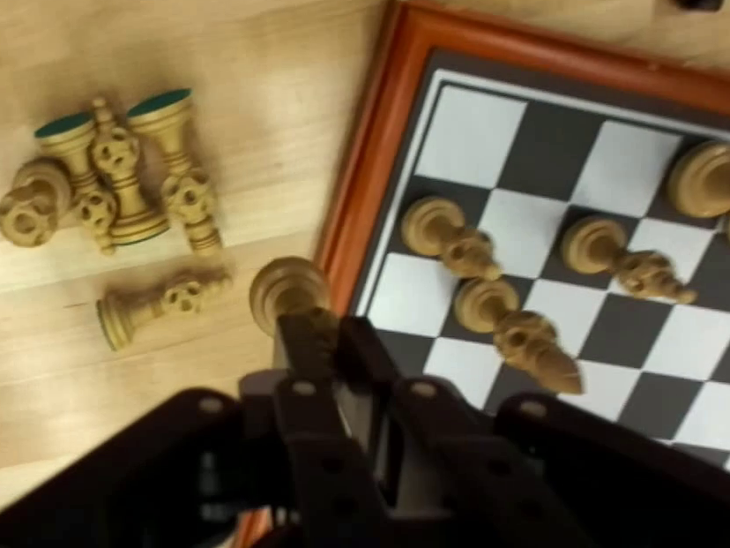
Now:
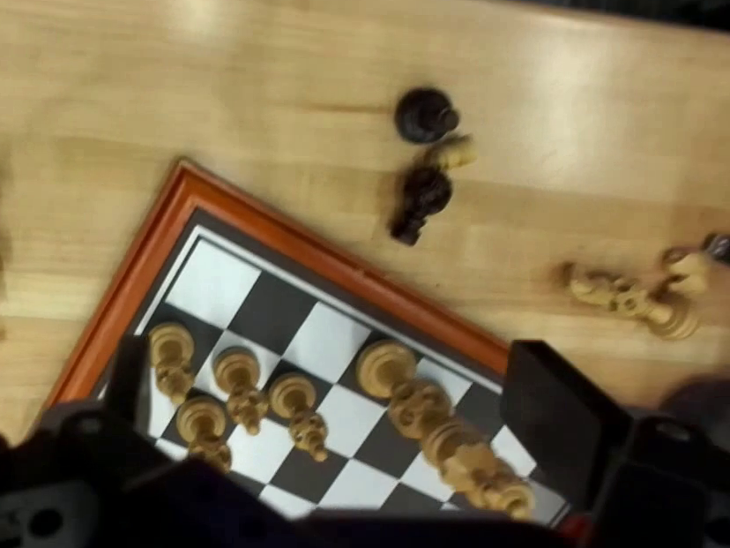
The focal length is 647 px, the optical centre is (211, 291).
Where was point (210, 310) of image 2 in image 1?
[471, 169]
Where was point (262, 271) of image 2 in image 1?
[528, 102]
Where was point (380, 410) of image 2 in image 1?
[706, 235]
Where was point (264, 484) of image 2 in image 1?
[574, 360]
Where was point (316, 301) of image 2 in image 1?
[604, 120]
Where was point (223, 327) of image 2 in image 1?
[491, 186]
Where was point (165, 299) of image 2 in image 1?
[415, 172]
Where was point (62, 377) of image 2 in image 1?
hidden
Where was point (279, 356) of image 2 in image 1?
[566, 202]
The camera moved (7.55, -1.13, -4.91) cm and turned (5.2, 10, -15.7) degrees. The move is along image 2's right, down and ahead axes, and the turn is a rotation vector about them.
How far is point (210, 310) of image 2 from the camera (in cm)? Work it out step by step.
In image 1: (471, 169)
Lens distortion: small
Corrected for the turn = (471, 169) rotated by (-5.2, -10, 15.7) degrees = (361, 288)
Disparity in x = 361 - 210 = 151 px
Pixels from centre = 361 - 211 = 150 px
Depth = (focal length · move right - pixels from centre · move ahead) / disparity = (647 · 7.55 - 150 · (-4.91)) / 151 = (4884.85 - (-736.5)) / 151 = 5621.35 / 151 = 37.2 cm
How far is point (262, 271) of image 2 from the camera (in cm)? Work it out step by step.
In image 1: (528, 102)
Lens distortion: small
Corrected for the turn = (528, 102) rotated by (-5.2, -10, 15.7) degrees = (423, 244)
Disparity in x = 423 - 262 = 161 px
Pixels from centre = 423 - 211 = 212 px
Depth = (focal length · move right - pixels from centre · move ahead) / disparity = (647 · 7.55 - 212 · (-4.91)) / 161 = (4884.85 - (-1040.92)) / 161 = 5925.77 / 161 = 36.8 cm
